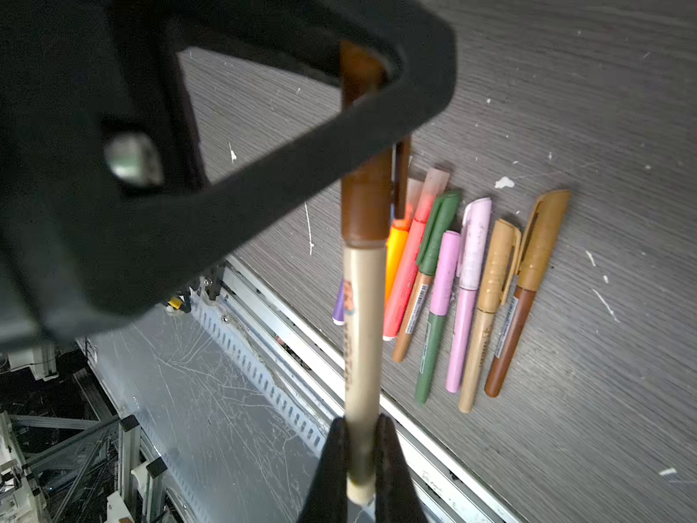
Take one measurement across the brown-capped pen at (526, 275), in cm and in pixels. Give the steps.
Actual size: about 13.5 cm
Endpoints: (487, 395), (555, 190)
Size in the image = sqrt((555 - 487)^2 + (395 - 190)^2) = 216 px
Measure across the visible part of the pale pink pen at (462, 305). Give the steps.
Actual size: about 13.5 cm
Endpoints: (450, 392), (479, 198)
Size in the image = sqrt((479 - 450)^2 + (392 - 198)^2) = 196 px
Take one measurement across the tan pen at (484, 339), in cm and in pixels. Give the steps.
Actual size: about 13.4 cm
Endpoints: (468, 412), (510, 224)
Size in the image = sqrt((510 - 468)^2 + (412 - 224)^2) = 193 px
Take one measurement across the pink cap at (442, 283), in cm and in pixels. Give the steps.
Actual size: about 5.8 cm
Endpoints: (437, 315), (452, 231)
Size in the image = sqrt((452 - 437)^2 + (315 - 231)^2) = 85 px
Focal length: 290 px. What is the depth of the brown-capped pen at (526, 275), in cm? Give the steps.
Distance from the camera = focal length * actual size / size in the image = 290 * 13.5 / 216 = 18.1 cm
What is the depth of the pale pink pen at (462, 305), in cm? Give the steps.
Distance from the camera = focal length * actual size / size in the image = 290 * 13.5 / 196 = 20.0 cm
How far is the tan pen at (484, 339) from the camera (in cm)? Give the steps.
Distance from the camera = focal length * actual size / size in the image = 290 * 13.4 / 193 = 20.1 cm
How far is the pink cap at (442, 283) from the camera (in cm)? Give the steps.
Distance from the camera = focal length * actual size / size in the image = 290 * 5.8 / 85 = 19.8 cm
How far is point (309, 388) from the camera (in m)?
0.32
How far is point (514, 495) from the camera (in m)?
0.22
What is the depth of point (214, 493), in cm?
49.8
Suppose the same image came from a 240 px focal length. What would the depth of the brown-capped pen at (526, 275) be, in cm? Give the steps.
Distance from the camera = focal length * actual size / size in the image = 240 * 13.5 / 216 = 15.0 cm
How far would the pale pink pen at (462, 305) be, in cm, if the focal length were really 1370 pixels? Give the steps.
Distance from the camera = focal length * actual size / size in the image = 1370 * 13.5 / 196 = 94.4 cm
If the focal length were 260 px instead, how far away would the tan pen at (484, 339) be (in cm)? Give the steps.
Distance from the camera = focal length * actual size / size in the image = 260 * 13.4 / 193 = 18.1 cm
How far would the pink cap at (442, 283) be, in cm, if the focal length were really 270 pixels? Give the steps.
Distance from the camera = focal length * actual size / size in the image = 270 * 5.8 / 85 = 18.4 cm
